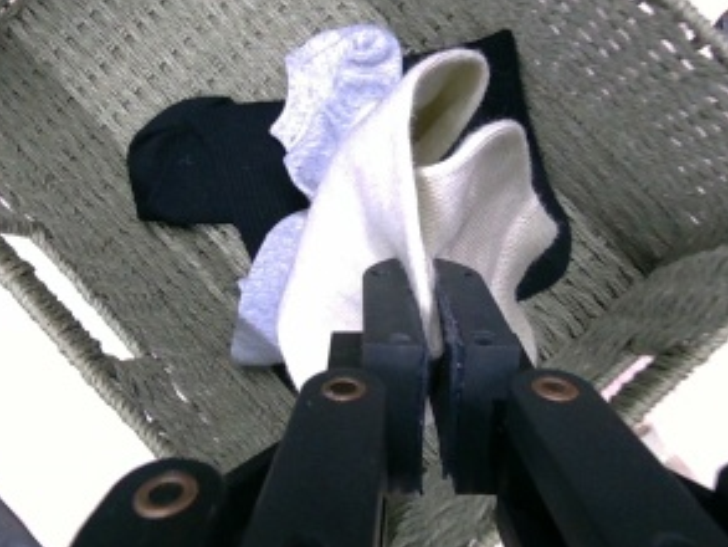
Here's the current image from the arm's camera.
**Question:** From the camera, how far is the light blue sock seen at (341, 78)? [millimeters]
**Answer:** About 298 millimetres.

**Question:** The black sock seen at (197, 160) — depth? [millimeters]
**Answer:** About 313 millimetres.

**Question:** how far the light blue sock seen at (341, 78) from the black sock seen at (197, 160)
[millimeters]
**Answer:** About 95 millimetres.

